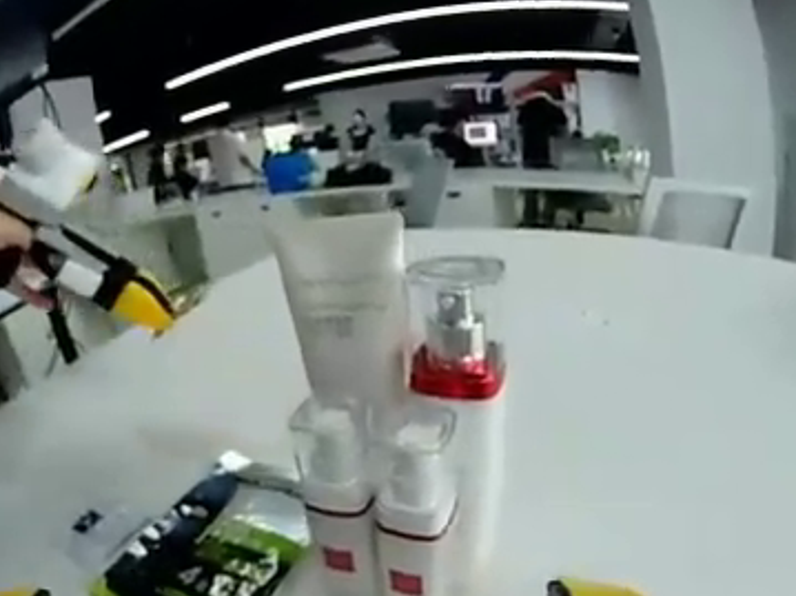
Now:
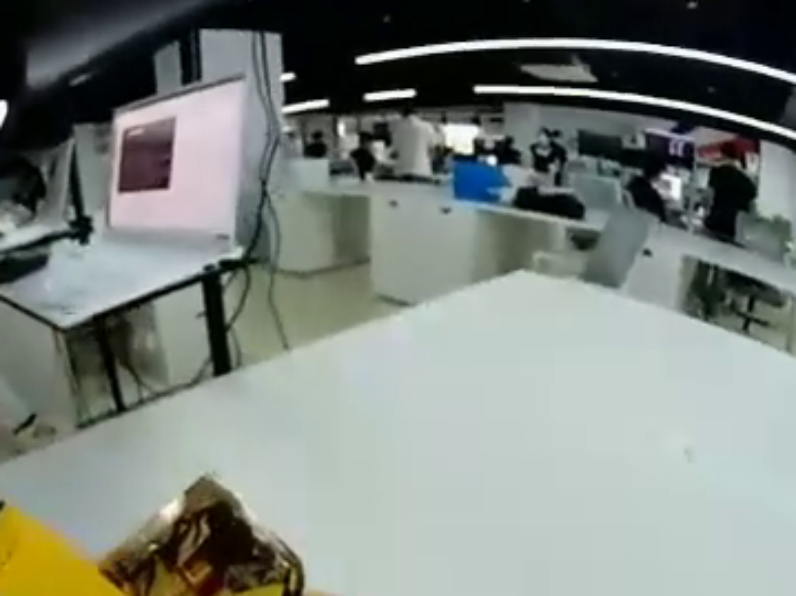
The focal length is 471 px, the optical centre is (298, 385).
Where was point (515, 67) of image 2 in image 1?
[319, 58]
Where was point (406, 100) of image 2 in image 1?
[222, 113]
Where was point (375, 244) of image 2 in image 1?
[207, 258]
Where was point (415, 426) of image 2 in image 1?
[204, 349]
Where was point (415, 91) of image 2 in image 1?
[228, 103]
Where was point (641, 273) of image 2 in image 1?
[450, 213]
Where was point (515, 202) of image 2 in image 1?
[326, 183]
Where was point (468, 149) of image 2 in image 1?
[287, 146]
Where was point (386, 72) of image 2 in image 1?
[197, 90]
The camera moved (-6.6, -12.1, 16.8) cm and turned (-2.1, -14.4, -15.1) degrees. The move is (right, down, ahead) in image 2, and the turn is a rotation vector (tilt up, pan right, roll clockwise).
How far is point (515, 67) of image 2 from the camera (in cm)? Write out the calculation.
In image 1: (319, 58)
Lens distortion: too large to triangulate
Estimated depth ≈ 392.3 cm
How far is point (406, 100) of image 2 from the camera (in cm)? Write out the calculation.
In image 1: (222, 113)
Lens distortion: too large to triangulate
Estimated depth ≈ 453.8 cm
